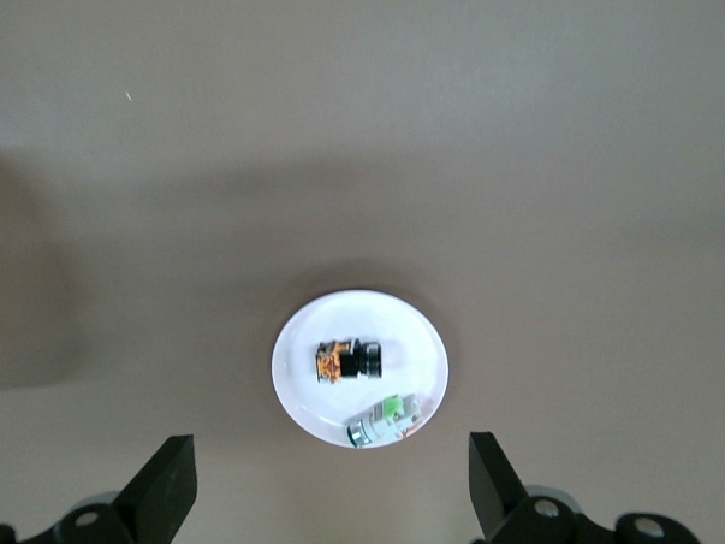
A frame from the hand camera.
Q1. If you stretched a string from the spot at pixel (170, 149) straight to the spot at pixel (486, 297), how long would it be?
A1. My estimate is 34.2 cm.

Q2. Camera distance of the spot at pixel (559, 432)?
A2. Around 52.2 cm.

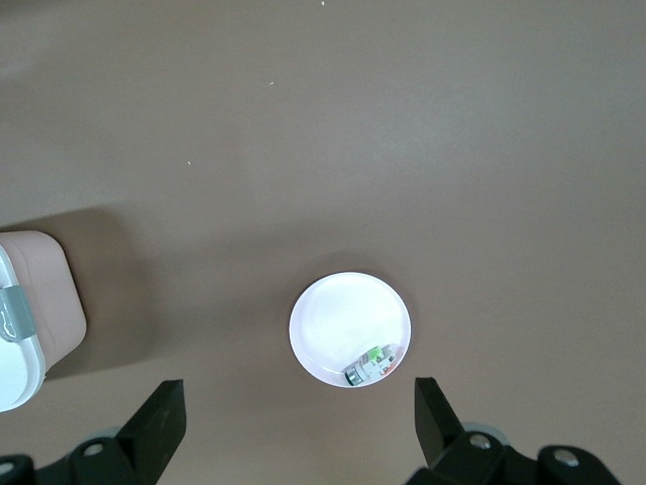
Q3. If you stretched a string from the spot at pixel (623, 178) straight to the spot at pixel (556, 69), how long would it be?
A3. My estimate is 18.6 cm.

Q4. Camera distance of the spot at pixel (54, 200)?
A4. Around 59.2 cm.

